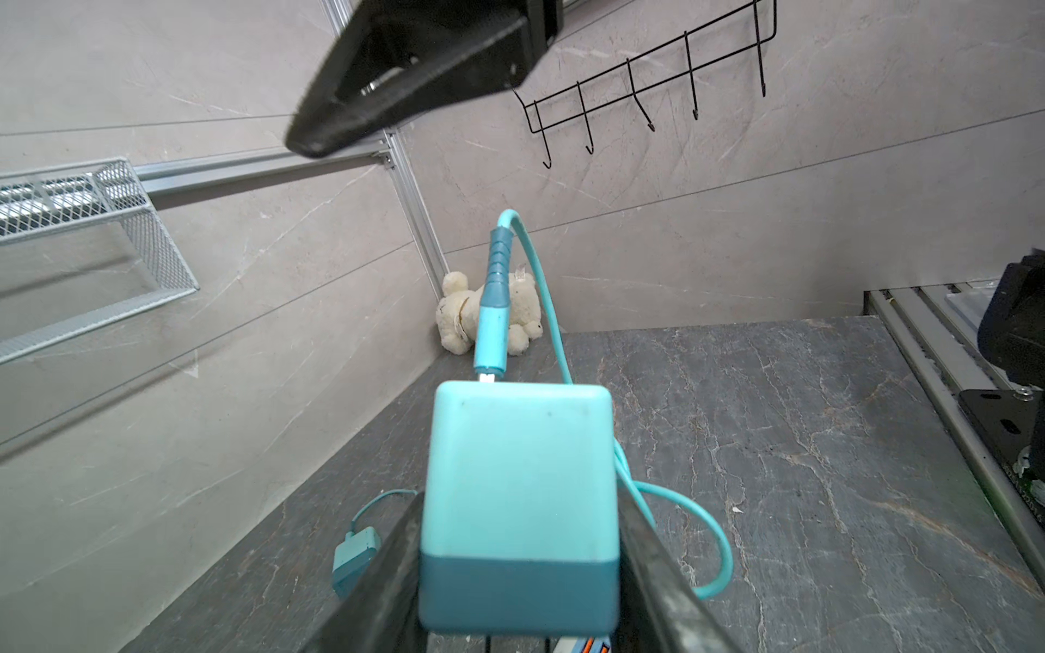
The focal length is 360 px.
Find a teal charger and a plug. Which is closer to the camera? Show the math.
Teal charger: pixel (520, 538), depth ≈ 7.3 cm
Plug: pixel (361, 542), depth ≈ 36.3 cm
Depths: 7.3 < 36.3
Answer: teal charger
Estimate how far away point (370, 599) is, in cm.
6.5
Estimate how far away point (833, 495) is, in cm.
28.7
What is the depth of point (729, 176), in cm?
52.0
